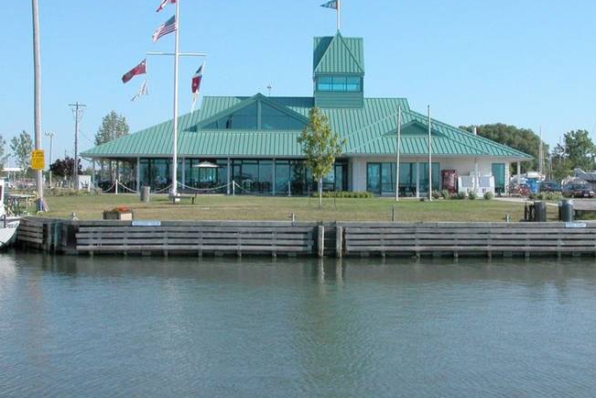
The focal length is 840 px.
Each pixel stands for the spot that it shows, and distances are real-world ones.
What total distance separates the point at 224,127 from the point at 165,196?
1029 centimetres

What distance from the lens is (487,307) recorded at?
1970 centimetres

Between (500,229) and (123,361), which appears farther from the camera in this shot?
(500,229)

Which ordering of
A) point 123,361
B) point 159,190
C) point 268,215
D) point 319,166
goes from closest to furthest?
1. point 123,361
2. point 268,215
3. point 319,166
4. point 159,190

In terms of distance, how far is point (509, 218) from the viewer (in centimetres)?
3330

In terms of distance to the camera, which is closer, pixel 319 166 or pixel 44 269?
pixel 44 269

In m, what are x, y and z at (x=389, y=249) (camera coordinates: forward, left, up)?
(29.50, -3.23, -1.79)

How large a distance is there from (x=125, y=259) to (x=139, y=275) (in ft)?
14.1

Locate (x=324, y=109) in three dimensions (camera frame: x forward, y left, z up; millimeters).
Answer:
(59331, -1885, 6332)

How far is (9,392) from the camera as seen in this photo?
42.1 feet

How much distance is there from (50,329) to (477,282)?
39.7ft

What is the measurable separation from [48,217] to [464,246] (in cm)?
1586

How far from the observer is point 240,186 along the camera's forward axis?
53.4m

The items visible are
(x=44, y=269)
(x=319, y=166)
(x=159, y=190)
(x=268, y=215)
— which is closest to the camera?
(x=44, y=269)

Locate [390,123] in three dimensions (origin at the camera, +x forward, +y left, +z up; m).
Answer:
(55.84, -6.19, 5.06)

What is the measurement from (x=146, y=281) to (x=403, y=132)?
1247 inches

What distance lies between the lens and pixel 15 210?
117 feet

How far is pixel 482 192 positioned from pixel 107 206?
76.9ft

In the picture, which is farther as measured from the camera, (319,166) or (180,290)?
(319,166)

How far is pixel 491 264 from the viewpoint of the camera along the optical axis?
28219 mm

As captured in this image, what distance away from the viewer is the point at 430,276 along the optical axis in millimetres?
25270

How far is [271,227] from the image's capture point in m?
29.9

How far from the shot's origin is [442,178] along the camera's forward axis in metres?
52.3
